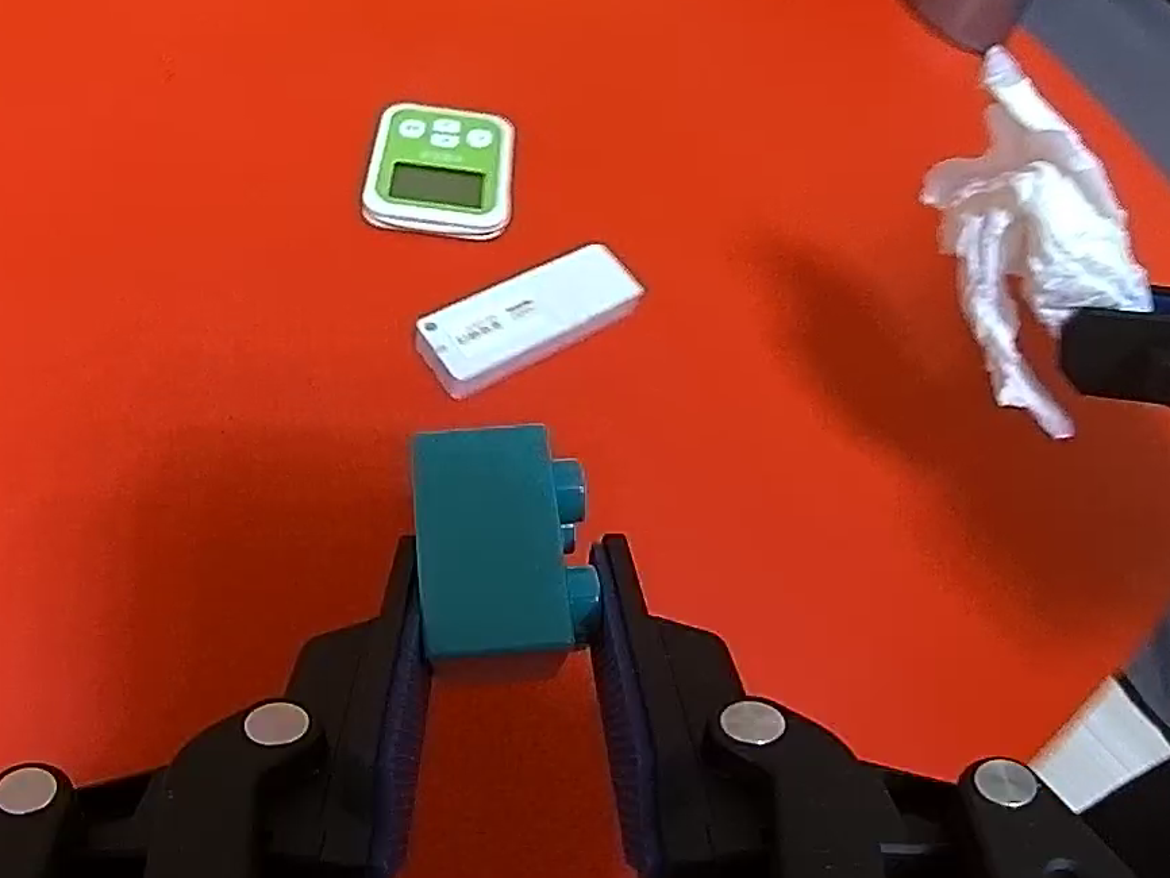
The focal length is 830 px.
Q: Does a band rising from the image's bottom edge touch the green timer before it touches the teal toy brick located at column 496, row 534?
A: no
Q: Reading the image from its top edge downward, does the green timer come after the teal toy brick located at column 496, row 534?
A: no
